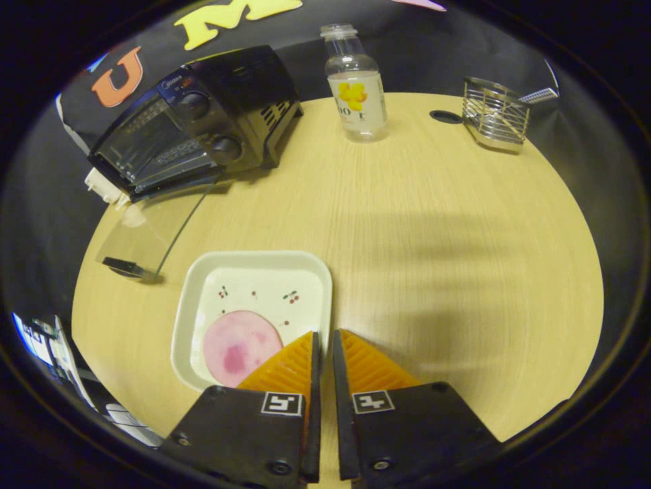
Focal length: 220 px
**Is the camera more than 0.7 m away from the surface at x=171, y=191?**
no

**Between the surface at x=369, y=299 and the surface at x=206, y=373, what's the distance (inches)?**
Estimated: 6.3 in.

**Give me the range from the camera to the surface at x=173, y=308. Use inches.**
Depth: 7.3 in.

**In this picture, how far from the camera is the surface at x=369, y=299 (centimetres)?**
The camera is 15.2 cm from the surface at x=369, y=299.

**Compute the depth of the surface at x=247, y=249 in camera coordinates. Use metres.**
That's 0.204 m.

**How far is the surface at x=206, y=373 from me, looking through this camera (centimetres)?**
Estimated at 13.6 cm.

